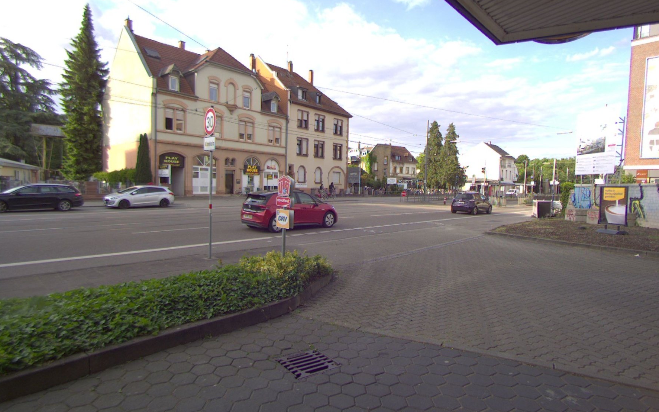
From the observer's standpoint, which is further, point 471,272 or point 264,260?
point 471,272

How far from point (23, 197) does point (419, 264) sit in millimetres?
22044

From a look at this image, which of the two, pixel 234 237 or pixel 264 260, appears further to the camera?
pixel 234 237

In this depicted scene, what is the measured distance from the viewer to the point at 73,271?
681 centimetres

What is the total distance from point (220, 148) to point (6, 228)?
87.6 feet

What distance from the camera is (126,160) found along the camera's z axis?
35844 millimetres

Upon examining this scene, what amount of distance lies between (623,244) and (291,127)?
1552 inches

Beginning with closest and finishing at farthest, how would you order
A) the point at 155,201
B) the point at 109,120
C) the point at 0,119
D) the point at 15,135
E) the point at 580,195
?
the point at 580,195
the point at 155,201
the point at 109,120
the point at 0,119
the point at 15,135

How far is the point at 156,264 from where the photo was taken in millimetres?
7482

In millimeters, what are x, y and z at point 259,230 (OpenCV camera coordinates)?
(-2536, 850, 13275)

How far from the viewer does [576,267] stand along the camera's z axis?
737cm

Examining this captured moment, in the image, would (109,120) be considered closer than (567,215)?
No

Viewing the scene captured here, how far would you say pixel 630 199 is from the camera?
16407 millimetres

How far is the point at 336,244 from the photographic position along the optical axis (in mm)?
10904

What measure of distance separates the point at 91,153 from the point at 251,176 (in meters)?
17.6

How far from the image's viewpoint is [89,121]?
39298 millimetres

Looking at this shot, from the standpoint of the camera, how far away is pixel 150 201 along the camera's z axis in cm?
2540

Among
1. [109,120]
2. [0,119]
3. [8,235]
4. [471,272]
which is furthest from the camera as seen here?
[0,119]

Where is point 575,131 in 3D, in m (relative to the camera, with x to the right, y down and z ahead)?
(12.89, -3.74, 19.04)

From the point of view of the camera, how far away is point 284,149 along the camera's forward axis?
44.5 metres

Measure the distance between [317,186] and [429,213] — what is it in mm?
19994

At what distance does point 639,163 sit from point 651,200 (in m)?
22.0

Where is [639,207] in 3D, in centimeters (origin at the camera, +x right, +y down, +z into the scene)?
(1354, 5, 1592)
